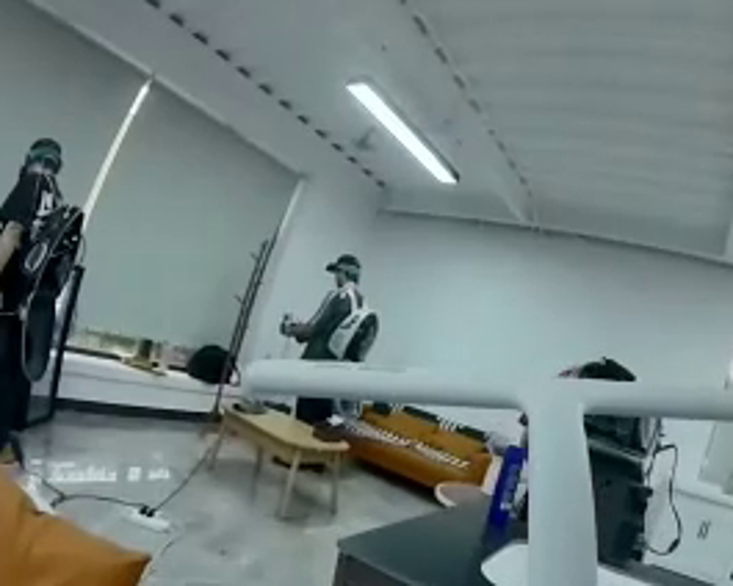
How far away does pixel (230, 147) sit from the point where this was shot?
4.08m.
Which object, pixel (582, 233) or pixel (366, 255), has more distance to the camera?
Pixel (366, 255).
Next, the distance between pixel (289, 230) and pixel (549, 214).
2.53m.
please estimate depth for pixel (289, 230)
4.56m.
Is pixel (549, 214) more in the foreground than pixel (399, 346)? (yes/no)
Yes.
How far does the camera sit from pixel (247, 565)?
1.75m.
